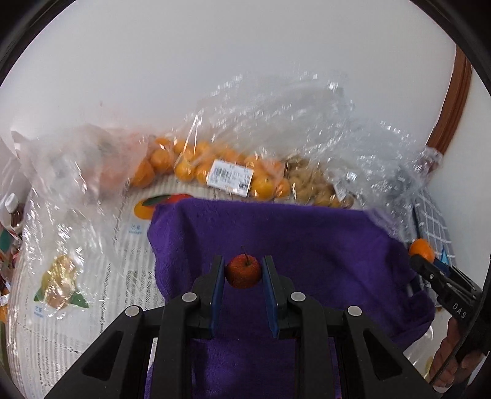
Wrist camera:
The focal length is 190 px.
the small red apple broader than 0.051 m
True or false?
false
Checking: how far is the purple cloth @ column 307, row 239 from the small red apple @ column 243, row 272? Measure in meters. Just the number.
0.144
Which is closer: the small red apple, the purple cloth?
small red apple
